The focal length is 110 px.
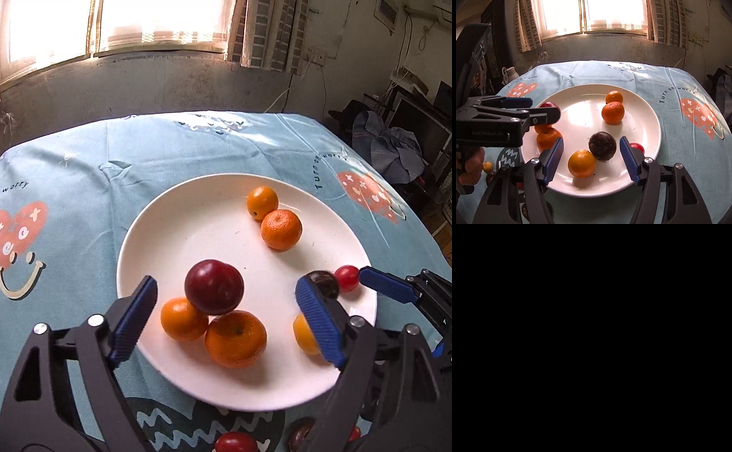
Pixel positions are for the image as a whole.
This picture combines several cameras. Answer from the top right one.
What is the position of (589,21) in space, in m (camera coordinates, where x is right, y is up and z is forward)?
(-0.031, 0.774, 0.718)

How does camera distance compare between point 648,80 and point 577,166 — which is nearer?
point 577,166

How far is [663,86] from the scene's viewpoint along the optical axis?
276mm

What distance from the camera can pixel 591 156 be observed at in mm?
136

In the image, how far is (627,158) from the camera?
91 millimetres

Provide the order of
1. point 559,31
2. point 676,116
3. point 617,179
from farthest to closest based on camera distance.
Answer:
point 559,31 → point 676,116 → point 617,179

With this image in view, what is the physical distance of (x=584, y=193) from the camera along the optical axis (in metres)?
0.103

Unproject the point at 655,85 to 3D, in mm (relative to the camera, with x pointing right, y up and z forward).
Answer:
(175, 74, 280)

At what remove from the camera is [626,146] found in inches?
4.02

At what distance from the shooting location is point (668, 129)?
0.577 feet

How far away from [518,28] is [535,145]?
113.2 cm

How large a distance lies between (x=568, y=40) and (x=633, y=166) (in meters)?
1.108

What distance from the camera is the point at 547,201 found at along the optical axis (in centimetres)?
11.6

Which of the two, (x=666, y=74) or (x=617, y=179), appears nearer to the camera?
(x=617, y=179)

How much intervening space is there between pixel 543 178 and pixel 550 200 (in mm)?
111

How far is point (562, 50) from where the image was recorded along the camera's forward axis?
95.6cm

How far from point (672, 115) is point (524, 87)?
481mm
